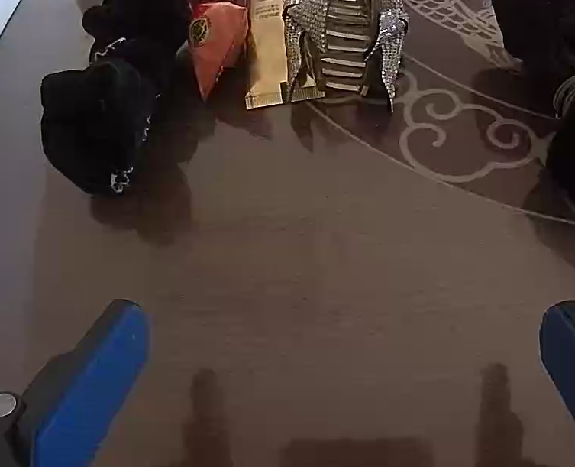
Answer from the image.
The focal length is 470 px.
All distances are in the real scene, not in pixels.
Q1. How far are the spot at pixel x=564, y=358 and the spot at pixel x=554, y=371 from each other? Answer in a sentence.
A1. The spot at pixel x=564, y=358 and the spot at pixel x=554, y=371 are 0.8 cm apart.

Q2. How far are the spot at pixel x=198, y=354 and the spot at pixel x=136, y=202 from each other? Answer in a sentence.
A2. The spot at pixel x=198, y=354 and the spot at pixel x=136, y=202 are 6.6 cm apart.

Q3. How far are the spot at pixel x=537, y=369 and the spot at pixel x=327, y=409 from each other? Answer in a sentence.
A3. The spot at pixel x=537, y=369 and the spot at pixel x=327, y=409 are 6.5 cm apart.

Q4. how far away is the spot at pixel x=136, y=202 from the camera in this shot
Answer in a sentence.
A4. The estimated depth of the spot at pixel x=136, y=202 from the camera is 17.6 cm.

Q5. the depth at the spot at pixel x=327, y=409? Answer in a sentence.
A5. In camera coordinates, the spot at pixel x=327, y=409 has a depth of 13.1 cm.

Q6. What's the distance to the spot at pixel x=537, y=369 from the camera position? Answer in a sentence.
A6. Looking through the camera, the spot at pixel x=537, y=369 is about 12.5 cm away.

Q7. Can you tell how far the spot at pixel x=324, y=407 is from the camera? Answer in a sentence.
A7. The spot at pixel x=324, y=407 has a depth from the camera of 13.1 cm.

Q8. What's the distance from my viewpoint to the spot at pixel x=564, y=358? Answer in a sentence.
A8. In camera coordinates, the spot at pixel x=564, y=358 has a depth of 9.3 cm.

